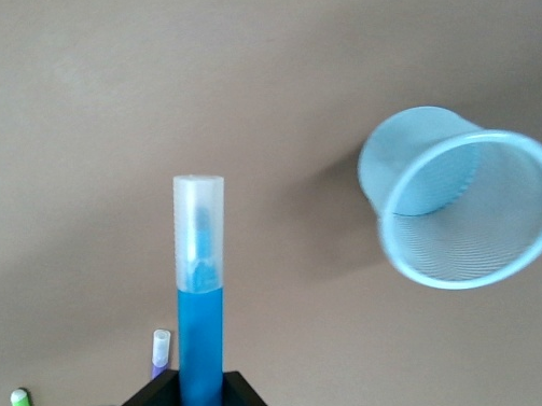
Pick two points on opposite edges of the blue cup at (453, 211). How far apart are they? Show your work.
True size: about 8.8 cm
Edge pixels: (429, 286), (481, 128)
Size in the image = sqrt((481 - 429)^2 + (286 - 128)^2) = 166 px
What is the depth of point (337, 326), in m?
0.375
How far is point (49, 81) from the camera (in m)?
0.306
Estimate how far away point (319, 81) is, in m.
0.285
